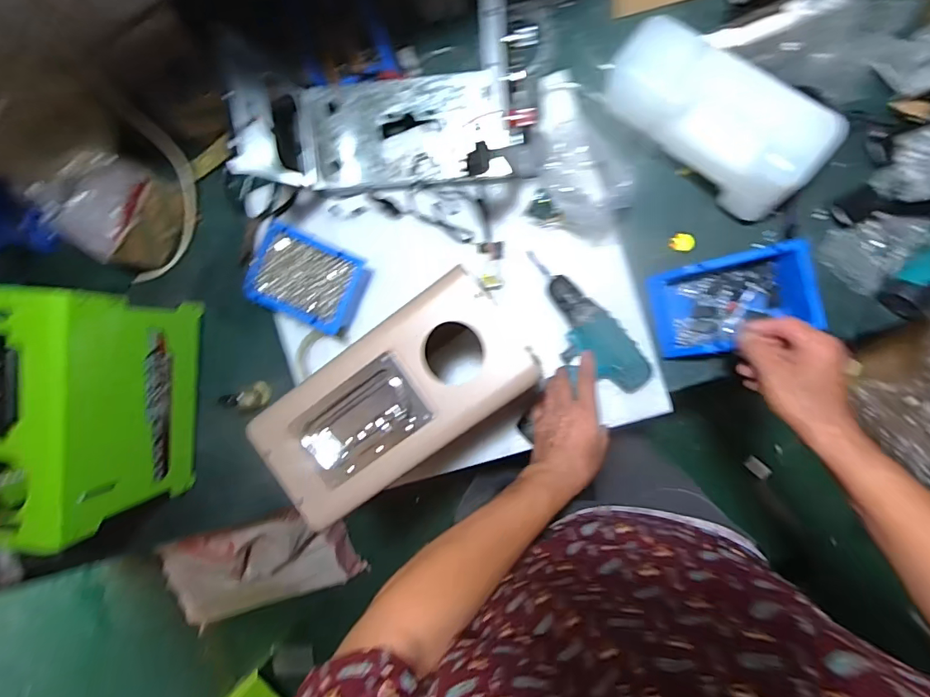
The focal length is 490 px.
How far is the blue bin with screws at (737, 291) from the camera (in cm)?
64.3
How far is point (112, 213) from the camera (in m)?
0.653
